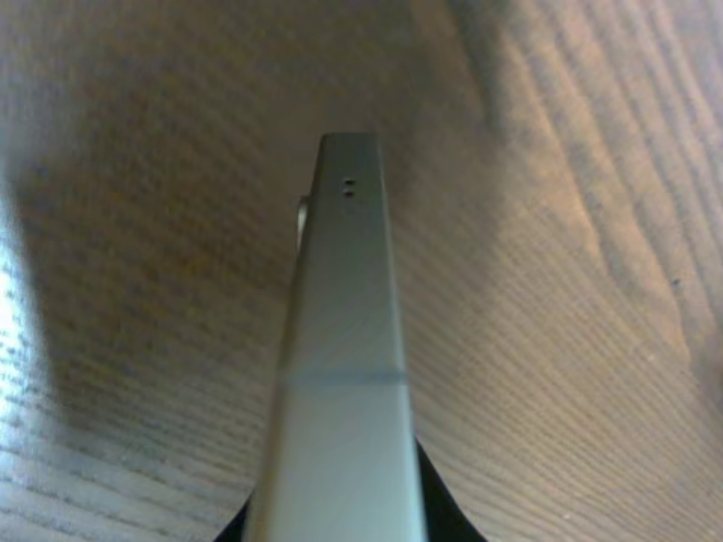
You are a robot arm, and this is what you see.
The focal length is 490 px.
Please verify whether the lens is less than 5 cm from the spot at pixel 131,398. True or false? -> false
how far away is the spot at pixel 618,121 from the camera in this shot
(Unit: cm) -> about 15.2 cm
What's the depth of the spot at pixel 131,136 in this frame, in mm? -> about 95 mm
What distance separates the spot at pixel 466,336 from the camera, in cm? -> about 14.8 cm
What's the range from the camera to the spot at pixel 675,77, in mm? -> about 159 mm
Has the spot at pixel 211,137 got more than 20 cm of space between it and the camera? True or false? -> false
